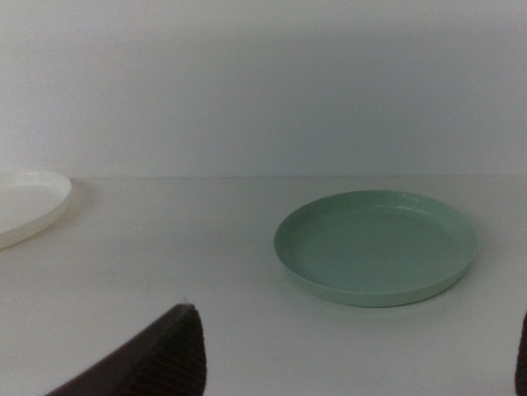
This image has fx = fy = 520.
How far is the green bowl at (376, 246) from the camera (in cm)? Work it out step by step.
Actual size ≈ 18.4 cm
Edges: (274, 248), (477, 248)
Size in the image = 477 − 274 = 203 px
Depth = focal length × actual size / size in the image = 520 × 18.4 / 203 = 47.1 cm
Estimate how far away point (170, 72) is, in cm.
60.9
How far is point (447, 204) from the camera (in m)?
0.58
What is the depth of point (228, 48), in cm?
59.2
